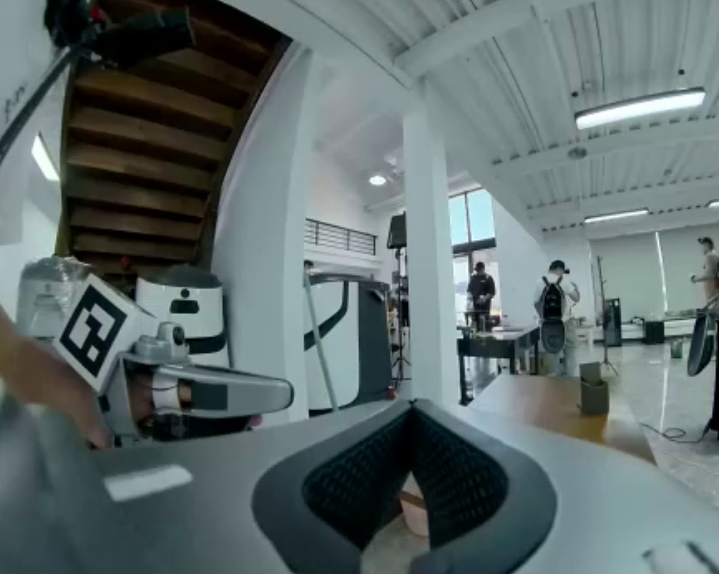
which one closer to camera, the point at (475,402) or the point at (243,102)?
The point at (475,402).

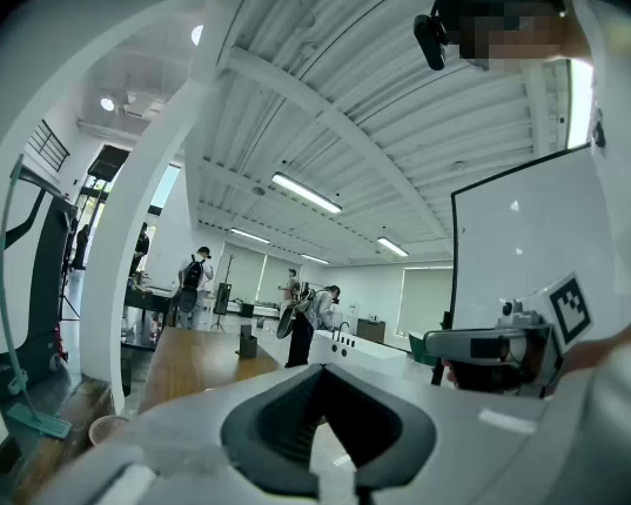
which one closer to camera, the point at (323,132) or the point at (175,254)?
The point at (323,132).

